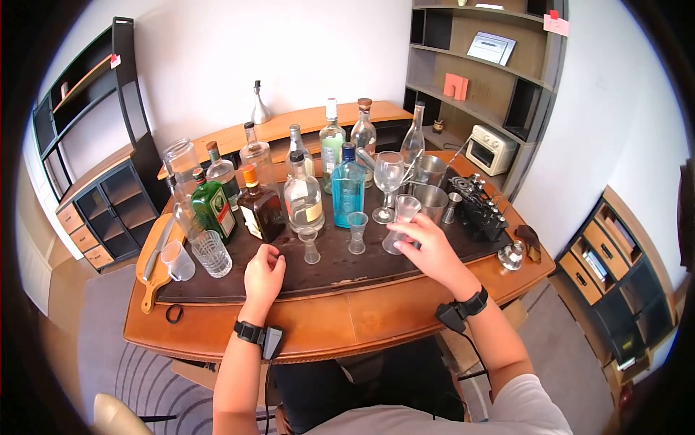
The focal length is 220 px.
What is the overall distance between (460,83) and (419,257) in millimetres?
1541

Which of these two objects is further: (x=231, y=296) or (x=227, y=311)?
(x=231, y=296)

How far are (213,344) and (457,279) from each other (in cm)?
50.4

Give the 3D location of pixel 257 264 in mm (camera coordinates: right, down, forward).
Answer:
(-191, 95, 395)

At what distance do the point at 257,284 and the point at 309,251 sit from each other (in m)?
0.168

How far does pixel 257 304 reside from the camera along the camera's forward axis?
362mm

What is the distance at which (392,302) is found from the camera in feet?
1.475

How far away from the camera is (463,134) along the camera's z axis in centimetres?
171.5

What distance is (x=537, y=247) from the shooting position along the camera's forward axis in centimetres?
52.9

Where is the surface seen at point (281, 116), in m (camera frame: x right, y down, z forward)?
(-0.523, -0.694, 1.384)

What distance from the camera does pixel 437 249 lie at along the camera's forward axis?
1.134 ft

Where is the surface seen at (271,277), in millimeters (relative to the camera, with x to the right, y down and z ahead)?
(-162, 118, 396)

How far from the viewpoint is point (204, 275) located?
0.482 meters

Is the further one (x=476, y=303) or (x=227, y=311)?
(x=227, y=311)

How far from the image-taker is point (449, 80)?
1.338m

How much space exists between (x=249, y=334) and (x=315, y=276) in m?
0.213

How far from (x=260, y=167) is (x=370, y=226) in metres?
0.378

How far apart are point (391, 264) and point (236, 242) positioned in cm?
42.3

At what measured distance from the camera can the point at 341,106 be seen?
1200 mm

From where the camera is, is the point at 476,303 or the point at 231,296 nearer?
the point at 476,303

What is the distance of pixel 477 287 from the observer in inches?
13.14

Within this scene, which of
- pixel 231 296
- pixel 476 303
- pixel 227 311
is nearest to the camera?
pixel 476 303

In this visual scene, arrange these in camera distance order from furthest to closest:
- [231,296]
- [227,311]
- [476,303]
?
[231,296] → [227,311] → [476,303]
